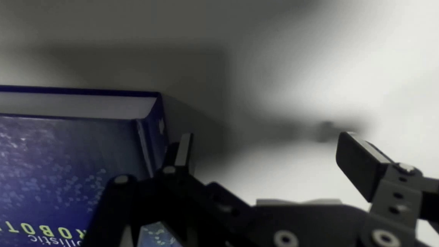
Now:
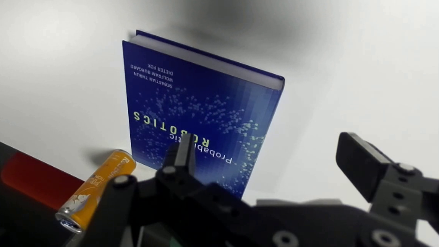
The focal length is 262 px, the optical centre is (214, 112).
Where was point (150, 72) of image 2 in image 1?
out of view
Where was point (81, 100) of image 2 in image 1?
out of view
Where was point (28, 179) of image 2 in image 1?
out of view
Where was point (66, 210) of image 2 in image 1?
out of view
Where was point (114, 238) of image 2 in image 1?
on the gripper
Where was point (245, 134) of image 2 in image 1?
hidden
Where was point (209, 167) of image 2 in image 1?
out of view
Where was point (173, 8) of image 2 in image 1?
out of view
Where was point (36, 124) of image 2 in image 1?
out of view
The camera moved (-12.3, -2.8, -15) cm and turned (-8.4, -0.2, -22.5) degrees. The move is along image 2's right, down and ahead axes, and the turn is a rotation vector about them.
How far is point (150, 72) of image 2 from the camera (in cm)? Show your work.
In image 1: out of view, so can't triangulate
Depth by eye ≈ 33.7 cm
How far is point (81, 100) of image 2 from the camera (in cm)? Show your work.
In image 1: out of view, so can't triangulate
Depth by eye ≈ 48.5 cm
